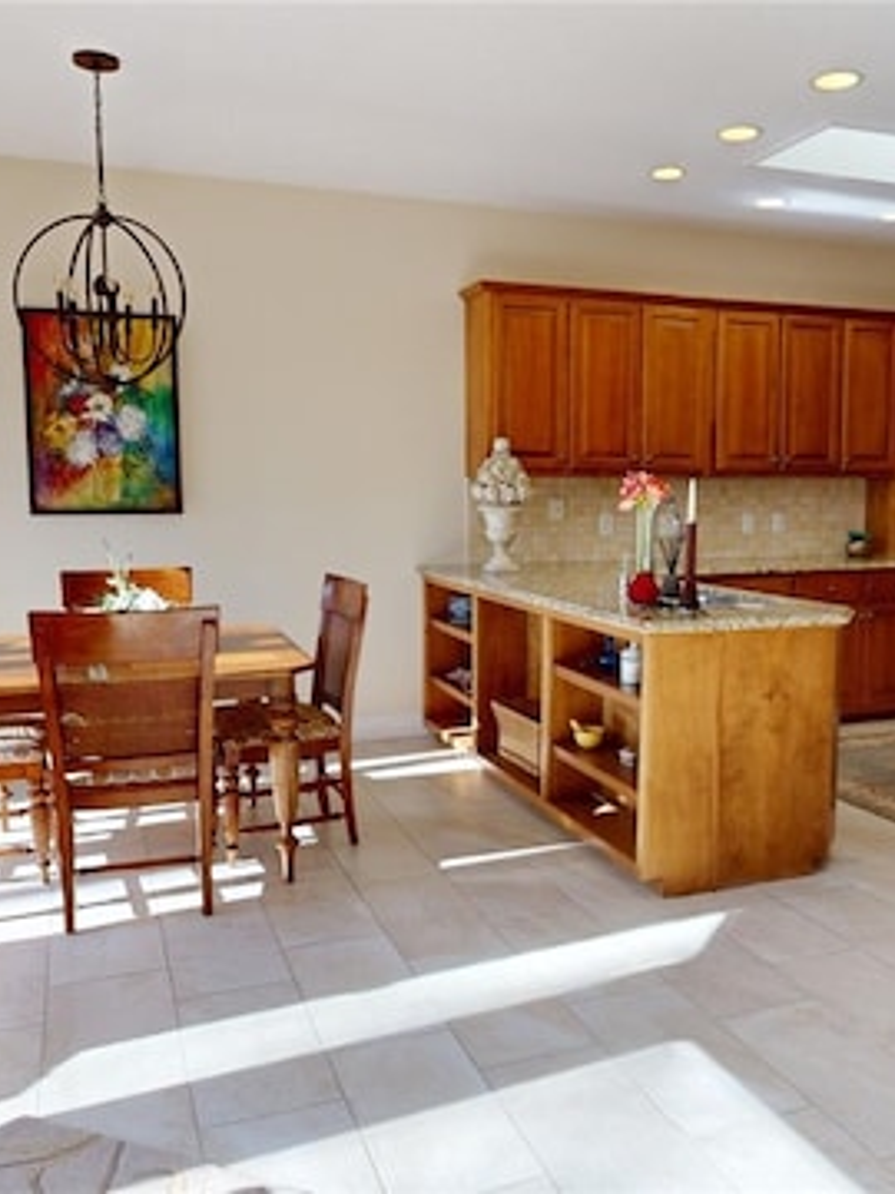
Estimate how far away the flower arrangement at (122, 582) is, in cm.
387.7
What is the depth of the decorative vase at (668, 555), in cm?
371.7
